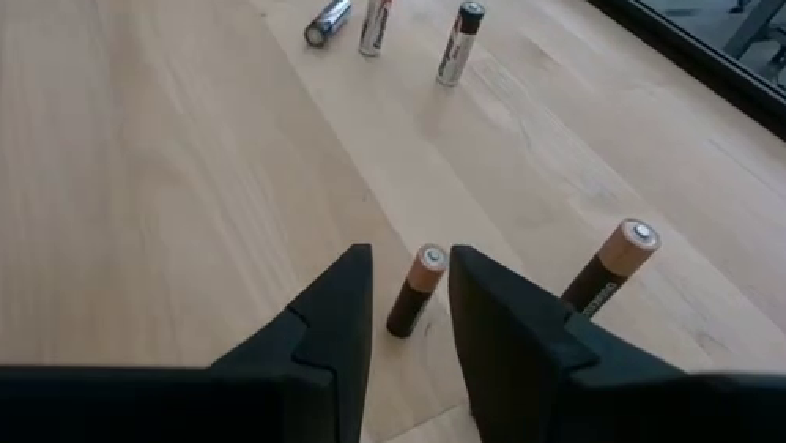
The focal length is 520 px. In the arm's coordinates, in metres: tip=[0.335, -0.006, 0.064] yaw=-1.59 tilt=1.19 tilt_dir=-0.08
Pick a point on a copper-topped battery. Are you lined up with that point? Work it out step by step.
Copper-topped battery: at (413, 290)
Where the gripper would land if lowered straight down: (368, 408)
Error right in the picture ≈ 0.010 m
Error up in the picture ≈ 0.025 m
Picture right, in the arm's axes = (cos(yaw), sin(yaw)) = (cos(-1.59), sin(-1.59)) = (-0.019, -1.000)
Picture up, in the arm's axes = (-sin(yaw), cos(yaw)) = (1.000, -0.019)
Move = error right × picture right + error up × picture up = 0.010 × (-0.019, -1.000) + 0.025 × (1.000, -0.019) = (0.025, -0.010) m
Goal = tip + move = (0.335, -0.006) + (0.025, -0.010) = (0.360, -0.016) m
Distance to move = √(0.025² + (-0.010)²) = 0.027 m
Lined up (within 0.02 m)? 0.027 ≥ 0.02, so no
